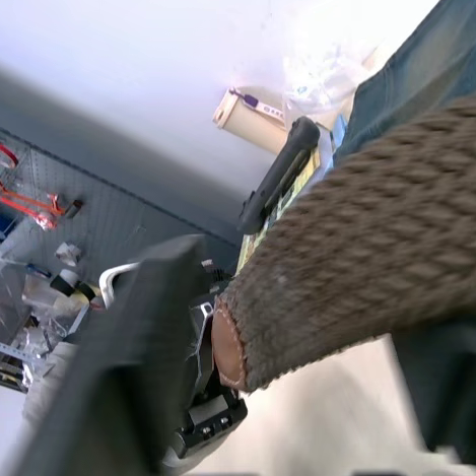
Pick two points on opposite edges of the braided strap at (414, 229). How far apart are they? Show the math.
Real size ≈ 3.3 cm
Edge pixels: (385, 135), (441, 316)
Size in the image = √((441 − 385)² + (316 − 135)²) = 189 px
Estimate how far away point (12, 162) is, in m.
1.035
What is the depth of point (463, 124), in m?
0.064
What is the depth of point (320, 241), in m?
0.070
